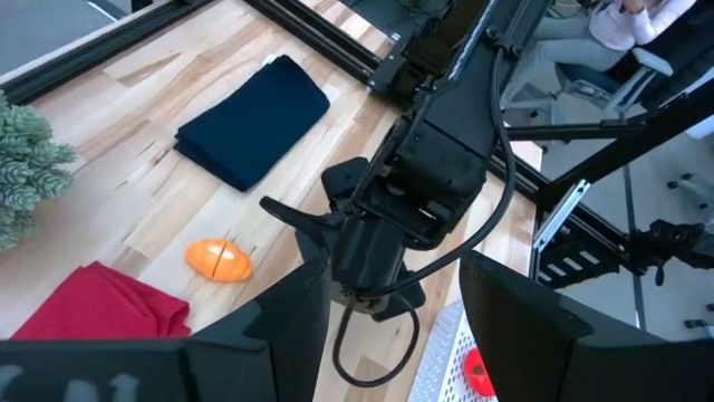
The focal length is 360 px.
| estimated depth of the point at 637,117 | 559 mm |
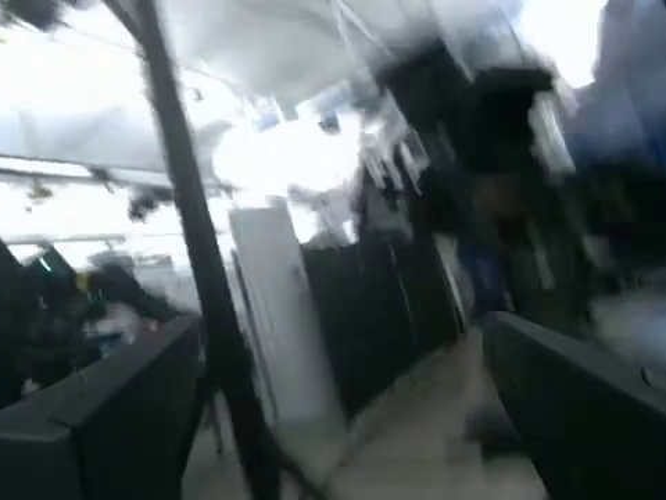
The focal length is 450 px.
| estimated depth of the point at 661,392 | 69 mm |
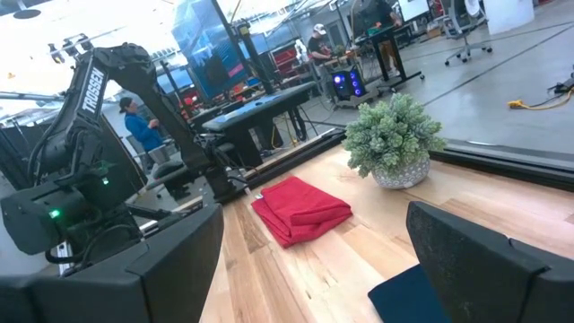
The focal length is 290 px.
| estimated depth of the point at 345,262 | 375 mm |
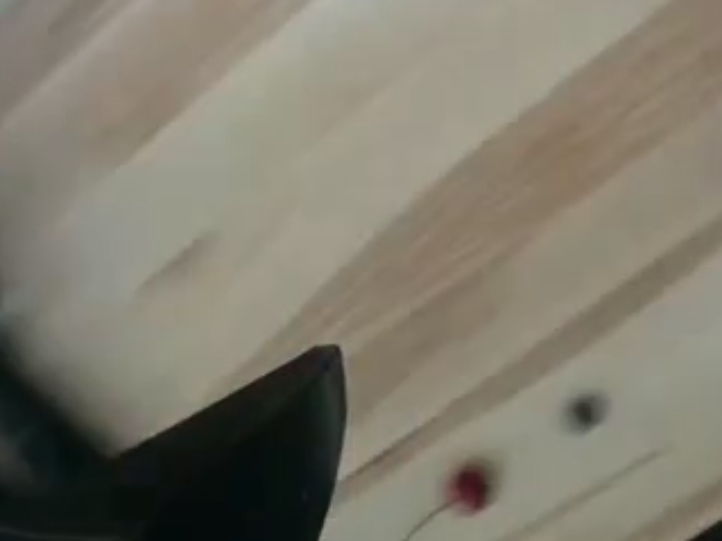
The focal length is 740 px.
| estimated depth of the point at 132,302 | 353 mm |
